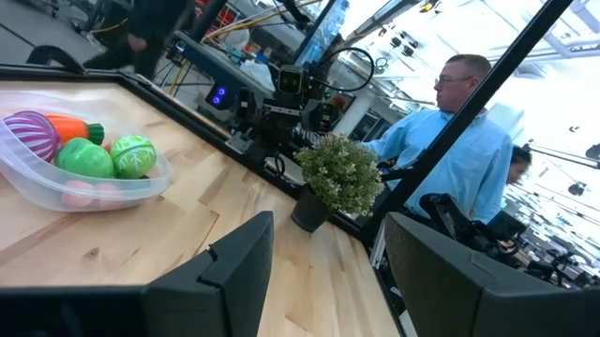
> What's the z-distance of the orange carrot near <69, 126> from the camera?
(a) 22.3cm
(b) 35.1cm
(c) 14.2cm
b
> Let me know whether the spot at pixel <217, 51> is farther from the camera than 70cm.
(a) Yes
(b) No
a
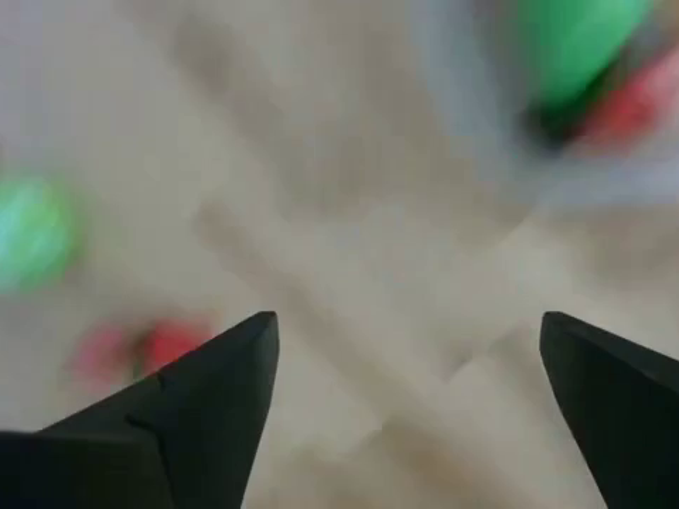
> What's the z-distance of the green ball near <7, 233> from the camera?
(a) 21.9cm
(b) 35.4cm
a
> Let me know whether the spot at pixel <550, 144> is farther from the camera than 40cm.
(a) Yes
(b) No
b
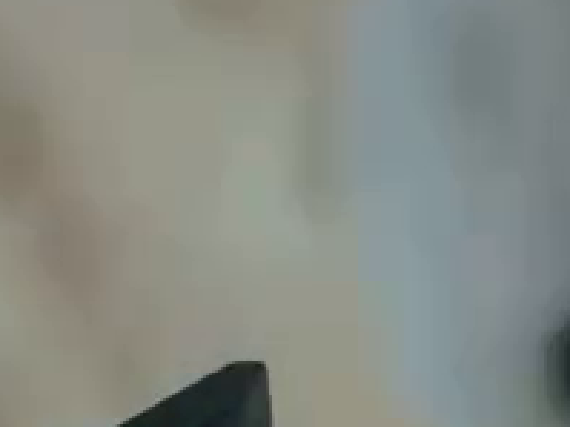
> What's the z-distance of the spot at pixel <479, 342> from the camera?
(a) 39.3cm
(b) 23.4cm
(c) 111.2cm
(d) 66.1cm
b
> Let me know whether the spot at pixel <433, 7> is farther from the camera than 10cm.
(a) No
(b) Yes
b
